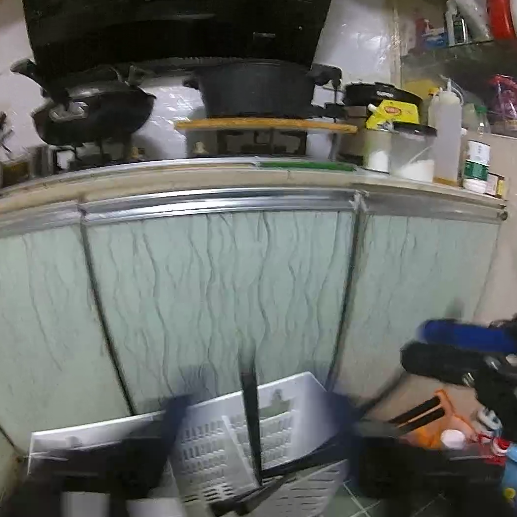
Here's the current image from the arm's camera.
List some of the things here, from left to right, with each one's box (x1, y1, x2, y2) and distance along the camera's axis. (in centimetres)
- black cooking pot: [11, 60, 155, 147], 47.9 cm
- wooden cutting board: [175, 118, 358, 134], 54.4 cm
- black cooking pot: [184, 60, 343, 119], 55.1 cm
- black cooking pot: [343, 83, 423, 108], 70.3 cm
- yellow seasoning bag: [365, 99, 420, 130], 64.4 cm
- clear plastic bottle: [429, 80, 463, 187], 48.1 cm
- white green bottle: [462, 106, 490, 194], 52.4 cm

